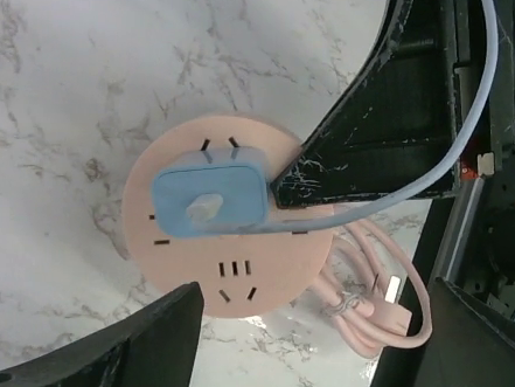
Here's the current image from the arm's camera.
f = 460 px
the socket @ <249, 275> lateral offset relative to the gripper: left 3 centimeters
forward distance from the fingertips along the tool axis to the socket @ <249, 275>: 5 centimeters
